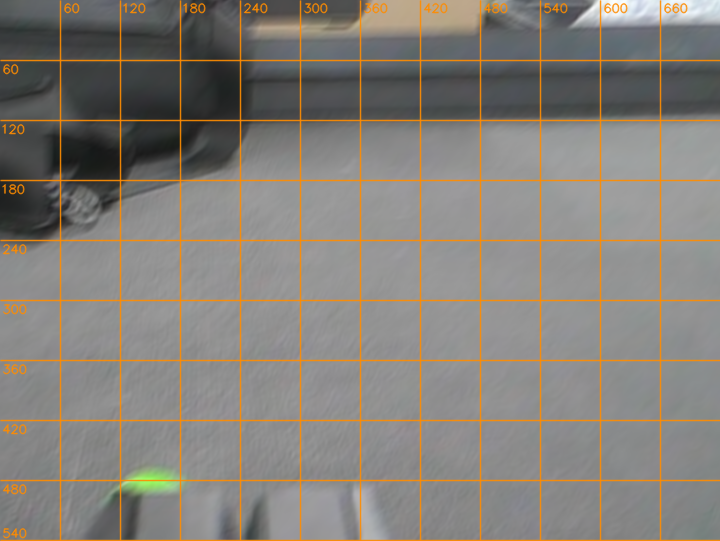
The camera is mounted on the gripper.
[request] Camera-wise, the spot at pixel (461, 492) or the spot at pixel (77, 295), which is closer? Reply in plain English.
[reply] The nearer to the camera, of the spot at pixel (461, 492) and the spot at pixel (77, 295), is the spot at pixel (461, 492).
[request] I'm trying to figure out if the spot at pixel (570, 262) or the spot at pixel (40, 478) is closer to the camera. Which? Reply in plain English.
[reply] In the depth comparison of the spot at pixel (570, 262) and the spot at pixel (40, 478), the closer one is the spot at pixel (40, 478).
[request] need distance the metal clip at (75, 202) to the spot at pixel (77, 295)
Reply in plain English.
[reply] The real-world distance between the metal clip at (75, 202) and the spot at pixel (77, 295) is approximately 12.6 centimeters.
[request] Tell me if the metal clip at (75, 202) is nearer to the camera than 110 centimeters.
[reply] Yes.
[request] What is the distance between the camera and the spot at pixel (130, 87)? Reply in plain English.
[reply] The photo places the spot at pixel (130, 87) at a depth of 77.2 centimeters.
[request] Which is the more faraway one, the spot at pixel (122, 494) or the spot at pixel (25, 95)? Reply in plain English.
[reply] Of the spot at pixel (122, 494) and the spot at pixel (25, 95), the one with the larger depth is the spot at pixel (25, 95).
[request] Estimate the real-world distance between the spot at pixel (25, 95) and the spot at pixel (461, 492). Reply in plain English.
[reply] Going straight from the spot at pixel (25, 95) to the spot at pixel (461, 492) covers 41.8 centimeters.
